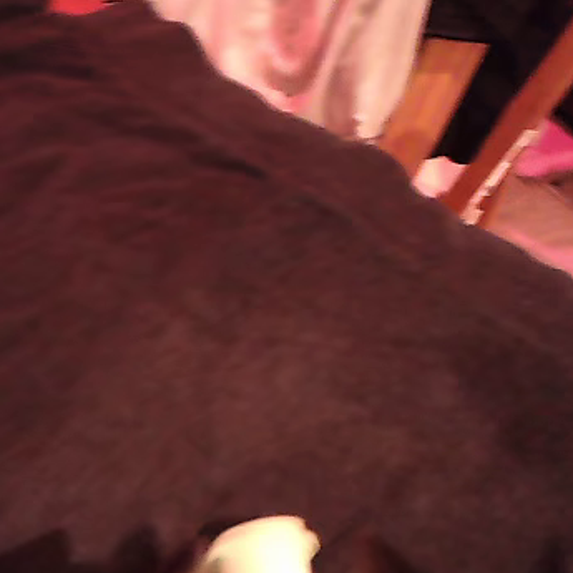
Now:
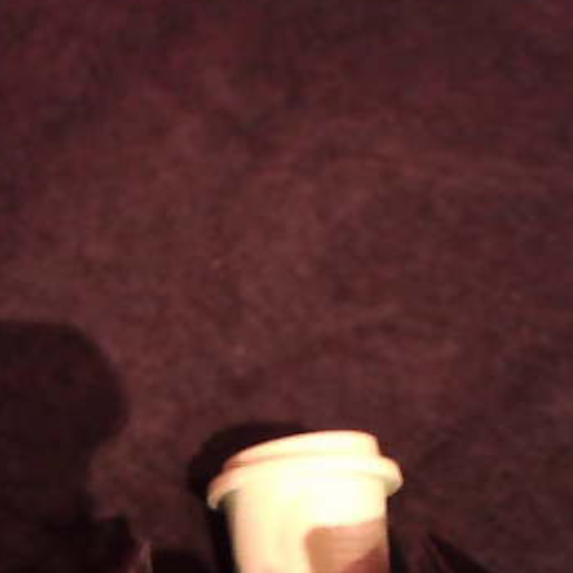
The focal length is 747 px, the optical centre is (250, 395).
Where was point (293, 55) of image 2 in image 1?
[244, 277]
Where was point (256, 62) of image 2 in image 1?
[220, 282]
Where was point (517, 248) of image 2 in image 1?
[391, 402]
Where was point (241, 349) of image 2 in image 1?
[218, 471]
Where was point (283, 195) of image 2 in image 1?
[241, 371]
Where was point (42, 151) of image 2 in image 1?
[85, 347]
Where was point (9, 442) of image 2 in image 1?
[77, 533]
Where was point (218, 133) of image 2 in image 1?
[197, 331]
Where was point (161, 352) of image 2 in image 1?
[168, 475]
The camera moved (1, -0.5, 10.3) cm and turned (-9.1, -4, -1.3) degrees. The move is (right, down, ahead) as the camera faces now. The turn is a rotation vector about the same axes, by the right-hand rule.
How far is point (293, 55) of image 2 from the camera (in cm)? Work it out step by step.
Same point in image 1: (244, 277)
Lens distortion: small
Corrected for the turn = (244, 277) rotated by (9.1, 4, 1.3) degrees = (301, 151)
Parallax in y = 151 - 55 = 96 px
Pixels from centre = 151 - 395 = -244 px
Depth = (focal length * move down - pixels from centre * move ahead) / parallax = (747 * (-0.5) - (-244) * 10.3) / 96 = (-373.5 - (-2513.2)) / 96 = 2139.7 / 96 = 22.3 cm
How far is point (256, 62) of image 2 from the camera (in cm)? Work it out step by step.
Same point in image 1: (220, 282)
Lens distortion: small
Corrected for the turn = (220, 282) rotated by (9.1, 4, 1.3) degrees = (276, 156)
Parallax in y = 156 - 62 = 94 px
Pixels from centre = 156 - 395 = -239 px
Depth = (focal length * move down - pixels from centre * move ahead) / parallax = (747 * (-0.5) - (-239) * 10.3) / 94 = (-373.5 - (-2461.7)) / 94 = 2088.2 / 94 = 22.2 cm
